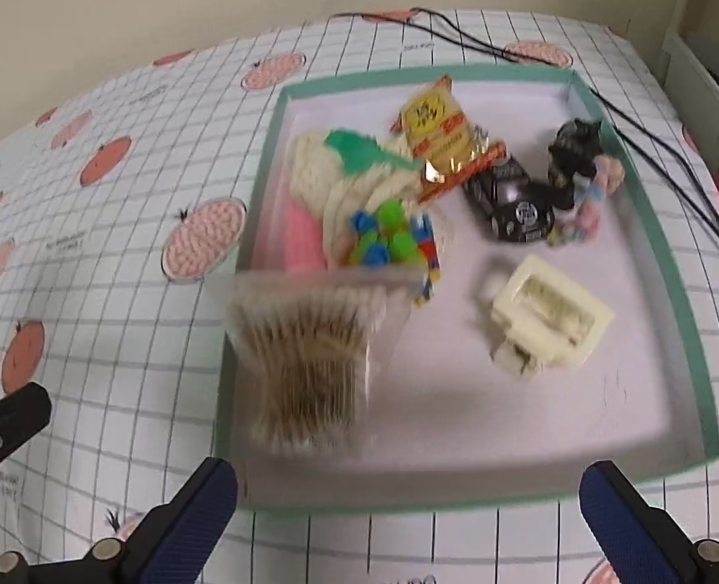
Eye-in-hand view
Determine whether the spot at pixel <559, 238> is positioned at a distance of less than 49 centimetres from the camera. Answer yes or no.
Yes
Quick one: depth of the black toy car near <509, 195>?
20.4 centimetres
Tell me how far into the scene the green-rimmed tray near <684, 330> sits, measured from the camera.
15.6 centimetres
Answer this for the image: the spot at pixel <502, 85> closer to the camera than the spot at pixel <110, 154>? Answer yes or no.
Yes
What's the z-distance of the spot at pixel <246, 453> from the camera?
18.7 centimetres
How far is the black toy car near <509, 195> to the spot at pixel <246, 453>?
18.7 centimetres
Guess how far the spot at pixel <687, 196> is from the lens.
19.8 centimetres
